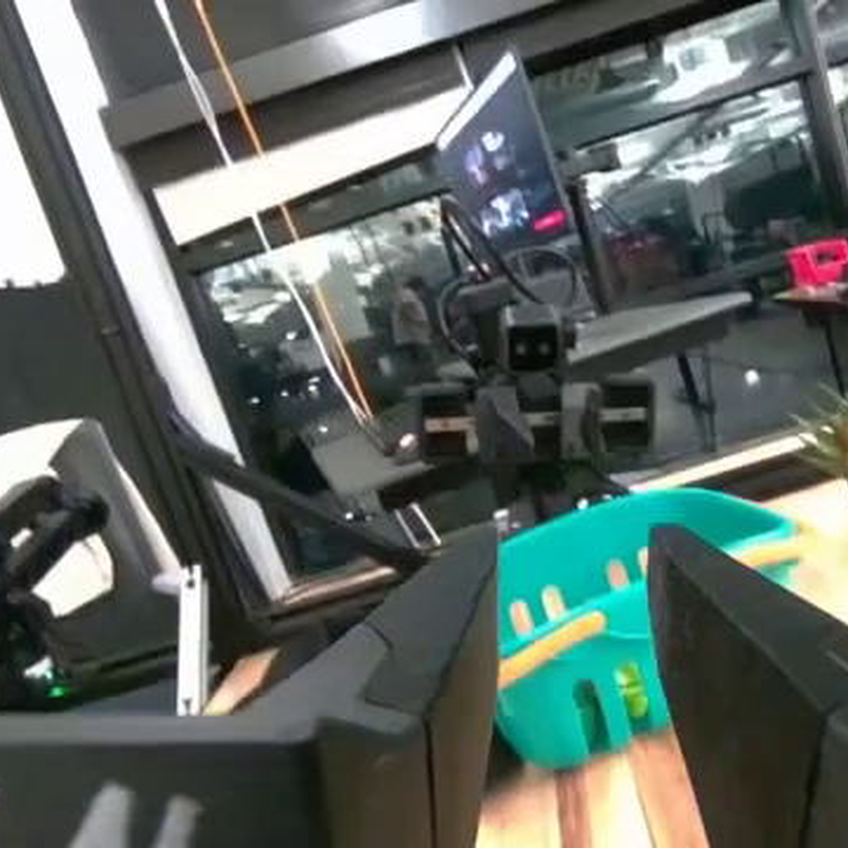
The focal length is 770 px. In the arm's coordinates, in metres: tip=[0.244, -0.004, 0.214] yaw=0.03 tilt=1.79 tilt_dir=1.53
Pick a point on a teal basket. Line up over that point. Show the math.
Teal basket: at (573, 710)
Going straight down, the gripper lands: below the image
Gap right in the image ≈ -0.027 m
Gap up in the image ≈ 0.292 m
Image right, in the arm's axes = (cos(yaw), sin(yaw)) = (cos(0.03), sin(0.03)) = (1.000, 0.030)
Image up, in the arm's axes = (-sin(yaw), cos(yaw)) = (-0.030, 1.000)
Move = gap right × image right + gap up × image up = -0.027 × (1.000, 0.030) + 0.292 × (-0.030, 1.000) = (-0.036, 0.291) m
New position = tip + move = (0.244, -0.004) + (-0.036, 0.291) = (0.208, 0.287) m
Distance to move = √((-0.036)² + 0.291²) = 0.293 m
Lined up to begin with (within 0.02 m)? 0.293 ≥ 0.02, so no
